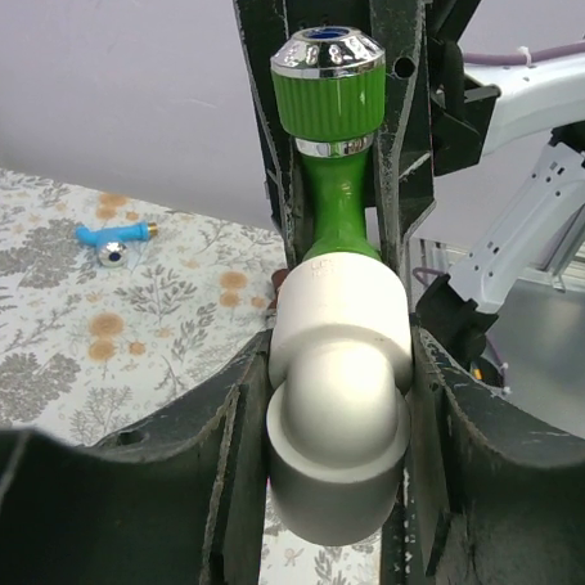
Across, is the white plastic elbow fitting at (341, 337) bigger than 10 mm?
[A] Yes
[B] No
A
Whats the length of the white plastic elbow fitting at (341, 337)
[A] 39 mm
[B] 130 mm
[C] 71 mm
C
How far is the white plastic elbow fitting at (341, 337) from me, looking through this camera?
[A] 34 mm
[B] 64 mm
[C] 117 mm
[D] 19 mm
C
